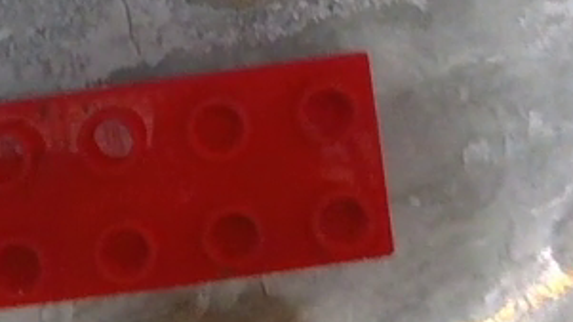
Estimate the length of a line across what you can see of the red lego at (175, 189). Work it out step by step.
Actual size ≈ 3.1 cm
Edge pixels: (160, 80), (188, 282)
Apparent size = √((188 − 160)² + (282 − 80)²) = 204 px
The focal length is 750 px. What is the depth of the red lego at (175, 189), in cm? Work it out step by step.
Distance from the camera = focal length × actual size / apparent size = 750 × 3.1 / 204 = 11.4 cm
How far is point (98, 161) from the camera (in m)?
0.112
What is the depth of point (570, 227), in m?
0.132
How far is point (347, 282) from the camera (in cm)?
13.2
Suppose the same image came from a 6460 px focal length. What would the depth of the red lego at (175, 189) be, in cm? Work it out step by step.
Distance from the camera = focal length × actual size / apparent size = 6460 × 3.1 / 204 = 98.2 cm
